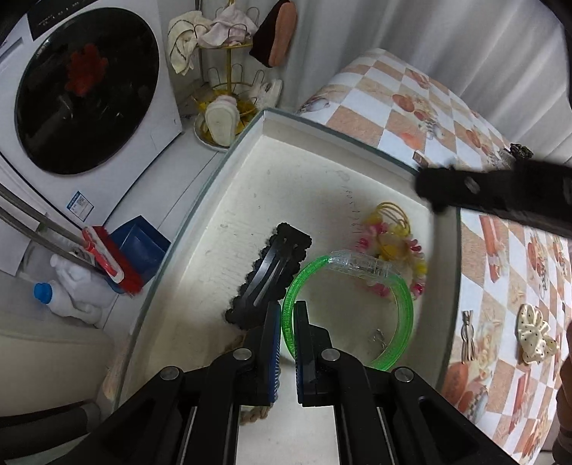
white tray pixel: (x=285, y=178)
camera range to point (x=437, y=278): 18.5 centimeters.
